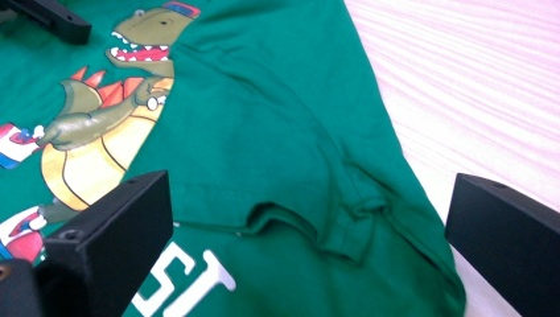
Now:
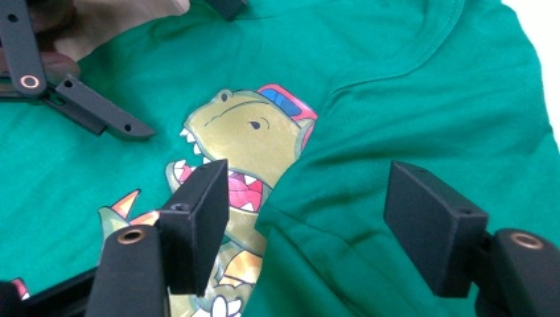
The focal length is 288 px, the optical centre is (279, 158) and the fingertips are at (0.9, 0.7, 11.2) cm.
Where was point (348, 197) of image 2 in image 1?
[224, 36]
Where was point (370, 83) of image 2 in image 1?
out of view
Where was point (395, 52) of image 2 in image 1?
out of view
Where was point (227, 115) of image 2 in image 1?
[144, 22]
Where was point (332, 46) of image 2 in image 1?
out of view
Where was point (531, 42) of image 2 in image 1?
out of view
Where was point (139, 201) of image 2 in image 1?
[88, 70]
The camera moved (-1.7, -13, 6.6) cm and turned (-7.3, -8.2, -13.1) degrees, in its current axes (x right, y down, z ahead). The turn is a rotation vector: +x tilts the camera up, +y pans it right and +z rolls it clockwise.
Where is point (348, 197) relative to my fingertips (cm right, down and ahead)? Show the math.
Same point in image 1: (224, 36)
Lens distortion: small
Corrected for the turn = (224, 36) rotated by (7.3, 8.2, 13.1) degrees = (298, -13)
Disparity in y = -13 - 197 = -210 px
Pixels from centre = -13 - 158 = -171 px
Depth = (focal length × move down - pixels from centre × move ahead) / disparity = (288 × (-13) - (-171) × 6.6) / (-210) = (-3744 - (-1128.6)) / (-210) = -2615.4 / (-210) = 12.5 cm
Right of the camera = (x - centre x) × depth / focal length = (348 - 279) × 12.5 / 288 = 3.0 cm
Down from the camera = (y - centre y) × depth / focal length = (197 - 158) × 12.5 / 288 = 1.7 cm
From the fingertips = (right, down, depth) - fingertips = (3.0, 1.7, 12.5) - (0.9, 0.7, 11.2) = (2.1, 1.0, 1.3) cm
Between the fingers? maybe
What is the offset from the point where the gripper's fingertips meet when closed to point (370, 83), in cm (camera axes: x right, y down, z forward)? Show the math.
Same point in image 1: out of view, so can't triangulate
Depth by eye ≈ 15.4 cm
Right of the camera = (x - centre x) × depth / focal length = (370 - 279) × 15.4 / 288 = 4.9 cm
Down from the camera = (y - centre y) × depth / focal length = (83 - 158) × 15.4 / 288 = -4.0 cm
From the fingertips = (right, down, depth) - fingertips = (4.9, -4.0, 15.4) - (0.9, 0.7, 11.2) = (4.0, -4.7, 4.2) cm
Between the fingers? no
